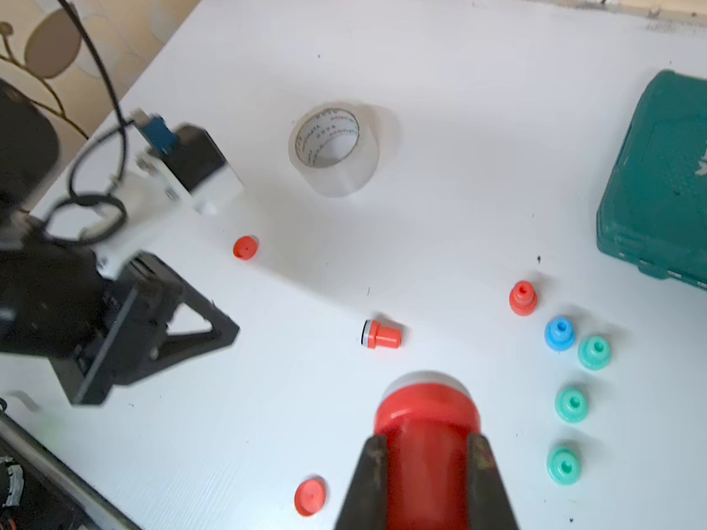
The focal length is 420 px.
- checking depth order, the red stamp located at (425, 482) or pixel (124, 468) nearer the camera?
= red stamp located at (425, 482)
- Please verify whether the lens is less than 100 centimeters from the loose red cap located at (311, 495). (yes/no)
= yes
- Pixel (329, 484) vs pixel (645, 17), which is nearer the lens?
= pixel (329, 484)
